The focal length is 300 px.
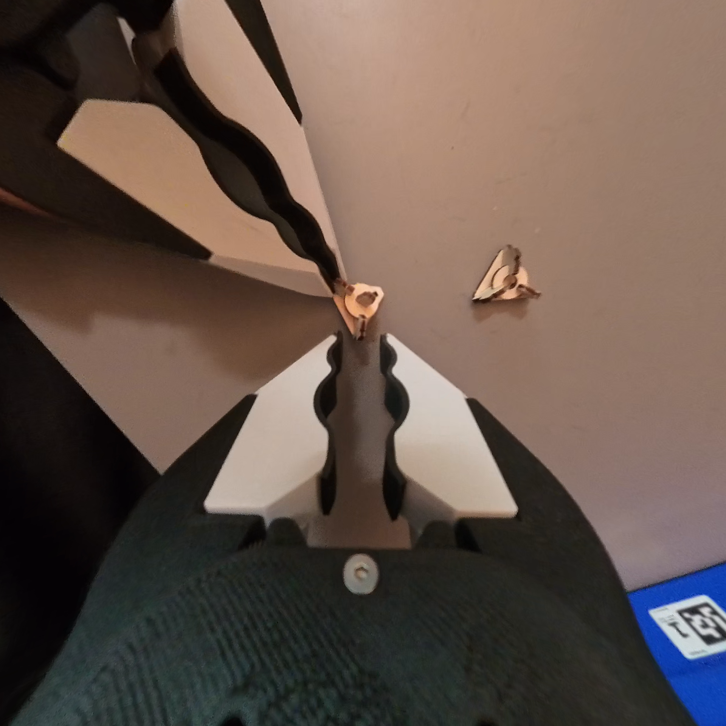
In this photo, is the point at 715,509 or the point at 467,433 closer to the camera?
the point at 467,433

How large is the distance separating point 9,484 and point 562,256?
335 millimetres

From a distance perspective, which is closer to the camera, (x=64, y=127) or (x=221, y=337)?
(x=64, y=127)

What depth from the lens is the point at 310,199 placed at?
121 millimetres

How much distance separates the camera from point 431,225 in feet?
0.519

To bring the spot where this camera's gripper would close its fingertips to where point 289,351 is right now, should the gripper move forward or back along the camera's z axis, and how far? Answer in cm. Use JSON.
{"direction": "forward", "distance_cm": 2.8}

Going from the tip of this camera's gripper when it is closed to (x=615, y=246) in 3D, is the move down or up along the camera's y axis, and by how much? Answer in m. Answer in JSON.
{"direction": "up", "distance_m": 0.047}

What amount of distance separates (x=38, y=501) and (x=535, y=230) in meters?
0.326

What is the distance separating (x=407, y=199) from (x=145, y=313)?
0.157m

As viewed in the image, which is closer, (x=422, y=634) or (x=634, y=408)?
(x=422, y=634)

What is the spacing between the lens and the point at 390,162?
0.149m

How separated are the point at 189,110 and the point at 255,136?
0.064ft

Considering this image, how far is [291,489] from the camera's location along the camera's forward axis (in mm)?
67

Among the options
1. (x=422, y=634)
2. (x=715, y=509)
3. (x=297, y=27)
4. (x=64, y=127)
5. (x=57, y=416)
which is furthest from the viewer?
(x=715, y=509)

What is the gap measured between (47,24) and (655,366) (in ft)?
0.918

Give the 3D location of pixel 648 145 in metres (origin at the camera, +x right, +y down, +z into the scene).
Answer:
(0.137, -0.104, 0.146)

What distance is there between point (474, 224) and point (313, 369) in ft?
0.388

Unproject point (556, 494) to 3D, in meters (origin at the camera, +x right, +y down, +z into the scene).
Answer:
(0.042, 0.029, 0.066)

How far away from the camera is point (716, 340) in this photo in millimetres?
177

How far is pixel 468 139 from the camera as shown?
146 millimetres

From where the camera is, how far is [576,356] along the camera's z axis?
18.2cm

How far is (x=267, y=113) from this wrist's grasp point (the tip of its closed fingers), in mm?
91

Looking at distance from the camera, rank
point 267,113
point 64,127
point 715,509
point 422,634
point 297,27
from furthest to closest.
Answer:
point 715,509 → point 297,27 → point 267,113 → point 64,127 → point 422,634

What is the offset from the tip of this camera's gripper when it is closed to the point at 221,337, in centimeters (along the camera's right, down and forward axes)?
(-8.3, 0.0, 2.5)

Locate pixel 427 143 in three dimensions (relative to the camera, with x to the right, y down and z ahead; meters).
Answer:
(0.031, -0.105, 0.146)

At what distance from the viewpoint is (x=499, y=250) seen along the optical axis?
0.162 meters

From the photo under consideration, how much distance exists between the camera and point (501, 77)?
13.8 cm
